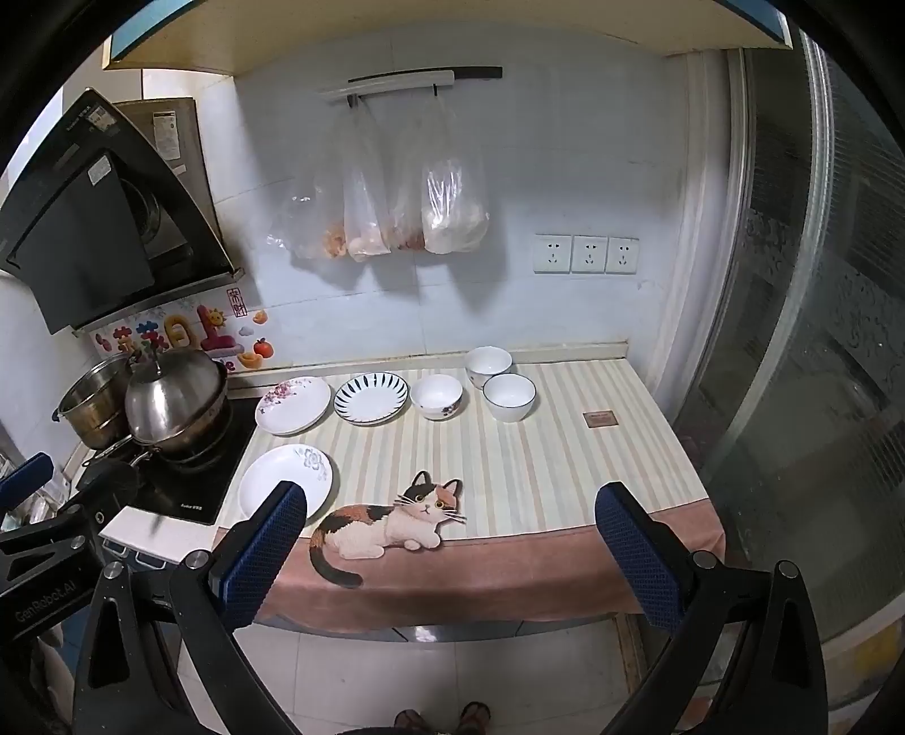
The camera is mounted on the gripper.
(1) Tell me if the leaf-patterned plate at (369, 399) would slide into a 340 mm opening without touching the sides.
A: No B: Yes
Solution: B
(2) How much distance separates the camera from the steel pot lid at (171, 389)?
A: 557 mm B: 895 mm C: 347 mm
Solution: A
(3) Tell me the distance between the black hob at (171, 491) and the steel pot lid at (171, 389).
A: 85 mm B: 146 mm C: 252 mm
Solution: C
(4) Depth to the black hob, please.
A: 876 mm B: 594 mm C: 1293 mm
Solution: B
